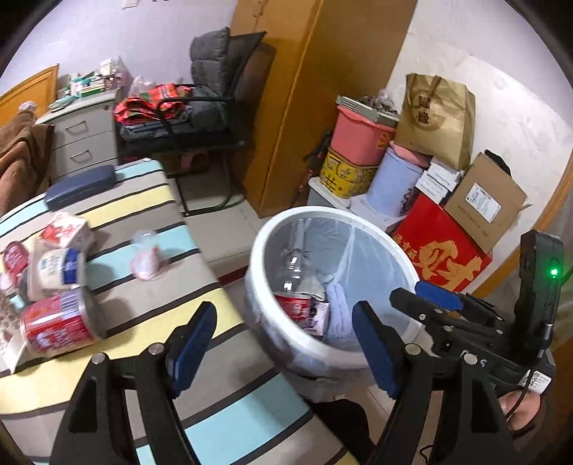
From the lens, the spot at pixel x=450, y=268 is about 663 millimeters away.
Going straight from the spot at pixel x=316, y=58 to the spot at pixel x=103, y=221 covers 785 millimeters.
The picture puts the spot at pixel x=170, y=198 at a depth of 286 millimeters.
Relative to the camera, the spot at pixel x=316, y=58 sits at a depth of 547 millimeters.
